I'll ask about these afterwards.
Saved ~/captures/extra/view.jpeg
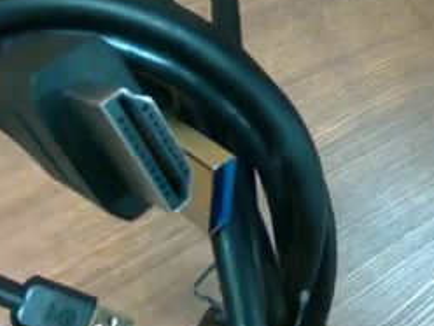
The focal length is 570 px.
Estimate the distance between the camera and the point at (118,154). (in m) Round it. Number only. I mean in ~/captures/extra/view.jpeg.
0.09
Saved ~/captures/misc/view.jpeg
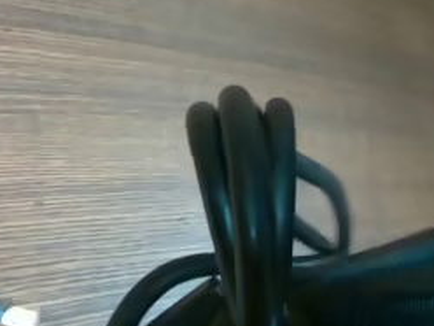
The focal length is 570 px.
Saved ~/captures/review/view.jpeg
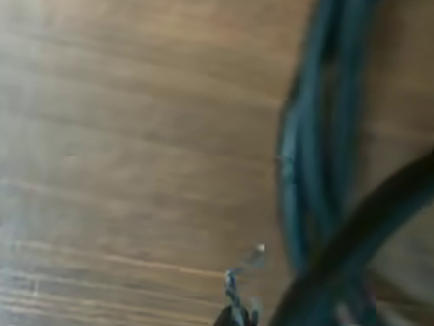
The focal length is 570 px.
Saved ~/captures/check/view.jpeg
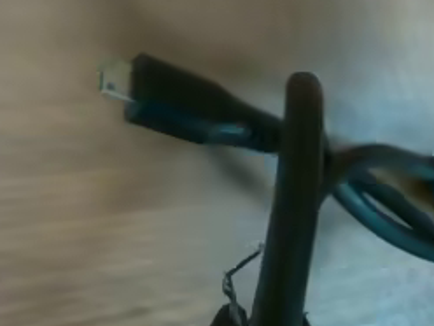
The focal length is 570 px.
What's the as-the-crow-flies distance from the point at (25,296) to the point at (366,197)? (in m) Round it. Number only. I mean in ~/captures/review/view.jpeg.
0.09
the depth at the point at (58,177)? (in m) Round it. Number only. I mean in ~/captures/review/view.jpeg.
0.14
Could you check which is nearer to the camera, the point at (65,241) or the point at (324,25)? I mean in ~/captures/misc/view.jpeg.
point at (65,241)
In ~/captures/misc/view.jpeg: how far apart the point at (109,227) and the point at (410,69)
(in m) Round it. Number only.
0.40
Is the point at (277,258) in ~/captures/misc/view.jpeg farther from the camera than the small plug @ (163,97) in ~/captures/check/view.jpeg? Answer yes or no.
no
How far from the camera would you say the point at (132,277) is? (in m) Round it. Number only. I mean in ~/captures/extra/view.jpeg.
0.34
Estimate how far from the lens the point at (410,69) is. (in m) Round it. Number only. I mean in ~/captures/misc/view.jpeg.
0.60
